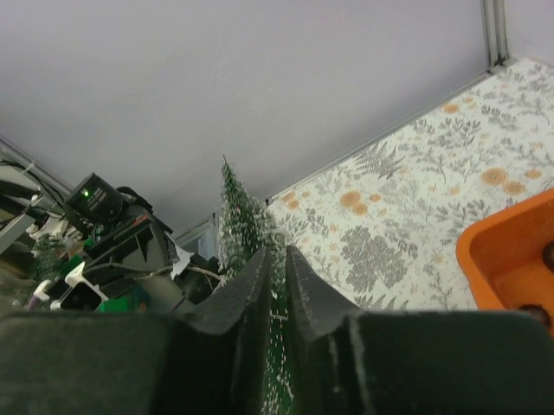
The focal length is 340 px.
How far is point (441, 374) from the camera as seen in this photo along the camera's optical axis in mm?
29

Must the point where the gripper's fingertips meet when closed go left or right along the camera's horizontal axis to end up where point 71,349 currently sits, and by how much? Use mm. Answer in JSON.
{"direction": "left", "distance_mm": 18}

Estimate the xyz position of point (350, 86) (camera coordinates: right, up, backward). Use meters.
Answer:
(0.160, 0.286, -0.777)

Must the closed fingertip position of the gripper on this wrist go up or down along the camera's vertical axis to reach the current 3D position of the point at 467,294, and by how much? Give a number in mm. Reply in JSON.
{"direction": "down", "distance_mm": 102}

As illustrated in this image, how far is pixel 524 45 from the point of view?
2.347ft

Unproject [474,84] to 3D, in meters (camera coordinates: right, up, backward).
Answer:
(0.441, 0.288, -0.761)

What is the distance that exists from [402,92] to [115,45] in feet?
2.066

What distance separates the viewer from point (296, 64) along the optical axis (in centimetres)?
72.2

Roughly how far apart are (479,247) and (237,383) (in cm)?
46.3

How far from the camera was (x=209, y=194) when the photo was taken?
2.947 feet

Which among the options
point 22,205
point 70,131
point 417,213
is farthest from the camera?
point 22,205

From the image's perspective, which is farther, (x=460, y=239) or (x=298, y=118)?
(x=298, y=118)

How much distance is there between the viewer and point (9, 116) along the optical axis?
0.675 m

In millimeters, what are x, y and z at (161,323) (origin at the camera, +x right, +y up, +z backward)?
(-12, -11, -33)

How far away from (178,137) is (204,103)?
0.340 feet

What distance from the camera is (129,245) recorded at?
0.403m

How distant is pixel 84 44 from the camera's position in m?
0.621

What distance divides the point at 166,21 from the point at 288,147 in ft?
1.241

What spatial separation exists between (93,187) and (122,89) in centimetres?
33.1

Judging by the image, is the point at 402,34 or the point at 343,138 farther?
the point at 343,138

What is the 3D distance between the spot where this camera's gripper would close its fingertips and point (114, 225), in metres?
0.391

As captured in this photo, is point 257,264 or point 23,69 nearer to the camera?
point 257,264

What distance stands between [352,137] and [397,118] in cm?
12.2

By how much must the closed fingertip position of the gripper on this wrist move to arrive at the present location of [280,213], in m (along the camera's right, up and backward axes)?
(0.001, 0.015, -0.660)

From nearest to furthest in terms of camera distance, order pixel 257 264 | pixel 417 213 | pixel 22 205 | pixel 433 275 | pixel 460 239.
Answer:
pixel 257 264 → pixel 460 239 → pixel 433 275 → pixel 417 213 → pixel 22 205

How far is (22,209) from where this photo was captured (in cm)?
78.5

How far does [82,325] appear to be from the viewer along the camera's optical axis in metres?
0.033
